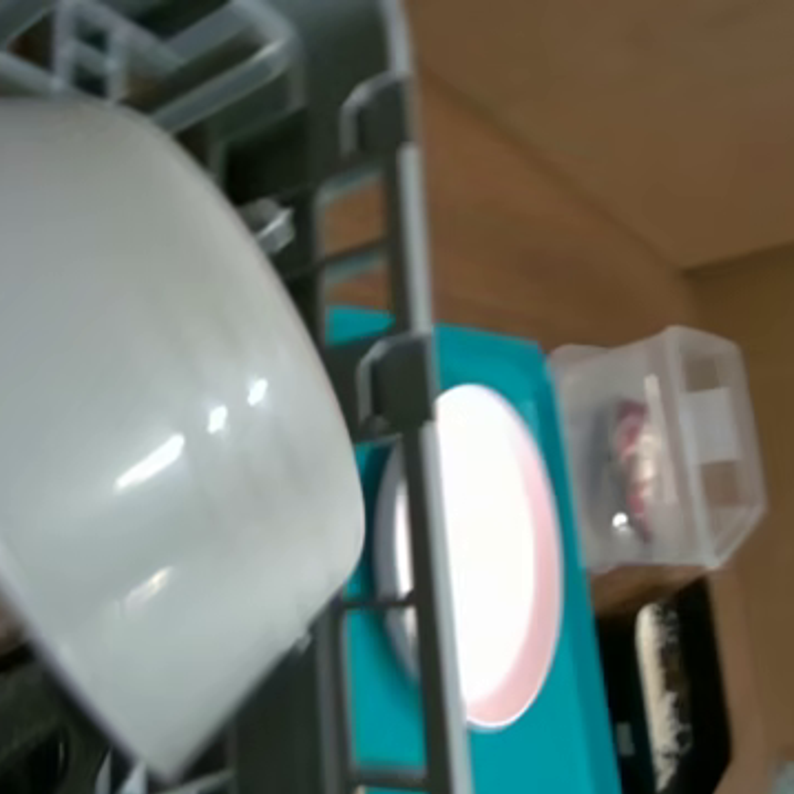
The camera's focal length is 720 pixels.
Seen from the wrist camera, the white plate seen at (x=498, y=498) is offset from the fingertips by 1.9 cm right.
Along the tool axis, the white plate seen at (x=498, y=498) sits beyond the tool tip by 30.6 cm.
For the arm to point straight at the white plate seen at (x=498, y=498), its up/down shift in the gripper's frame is 18.1 cm down.
